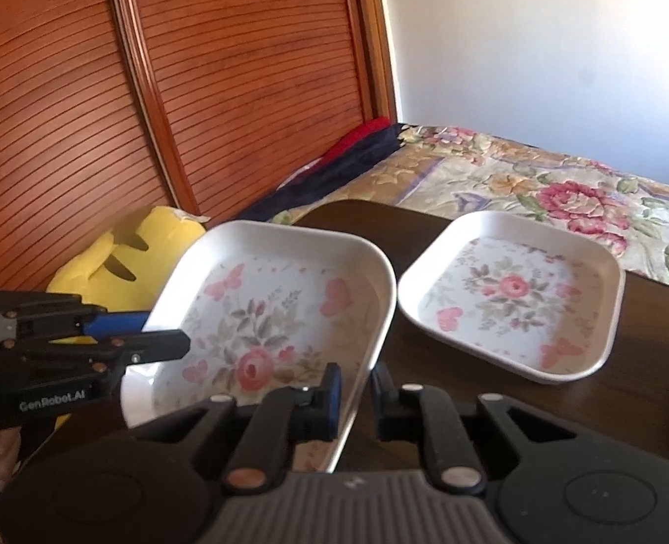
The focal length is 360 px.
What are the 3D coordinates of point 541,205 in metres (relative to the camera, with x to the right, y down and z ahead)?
(0.516, -0.171, 0.807)

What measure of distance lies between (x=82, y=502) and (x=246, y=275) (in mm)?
168

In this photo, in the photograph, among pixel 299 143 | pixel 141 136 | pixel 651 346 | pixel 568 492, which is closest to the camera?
pixel 568 492

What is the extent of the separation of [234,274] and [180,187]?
0.63m

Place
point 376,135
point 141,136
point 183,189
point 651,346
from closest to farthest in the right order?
point 651,346 < point 141,136 < point 183,189 < point 376,135

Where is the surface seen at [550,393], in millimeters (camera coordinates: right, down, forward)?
(125, 70, 178)

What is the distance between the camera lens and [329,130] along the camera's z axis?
1046 millimetres

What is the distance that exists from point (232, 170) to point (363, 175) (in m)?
0.35

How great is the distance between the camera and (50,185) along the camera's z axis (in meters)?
0.54

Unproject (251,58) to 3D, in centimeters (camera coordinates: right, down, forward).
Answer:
(-20.7, -51.5, 76.3)

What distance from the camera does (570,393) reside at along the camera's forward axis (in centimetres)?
17.3

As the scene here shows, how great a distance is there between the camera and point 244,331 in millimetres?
186

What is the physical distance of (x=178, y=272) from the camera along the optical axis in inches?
7.96

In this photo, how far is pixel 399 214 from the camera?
1.187 feet

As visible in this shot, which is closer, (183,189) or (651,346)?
(651,346)

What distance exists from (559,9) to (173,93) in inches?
66.65

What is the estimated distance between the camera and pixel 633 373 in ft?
0.55

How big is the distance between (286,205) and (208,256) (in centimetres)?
65.5

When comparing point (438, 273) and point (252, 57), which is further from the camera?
point (252, 57)

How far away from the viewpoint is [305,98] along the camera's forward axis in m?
0.94

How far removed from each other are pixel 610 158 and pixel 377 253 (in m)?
1.91

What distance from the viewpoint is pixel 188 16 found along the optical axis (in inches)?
23.70

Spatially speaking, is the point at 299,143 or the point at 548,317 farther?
the point at 299,143
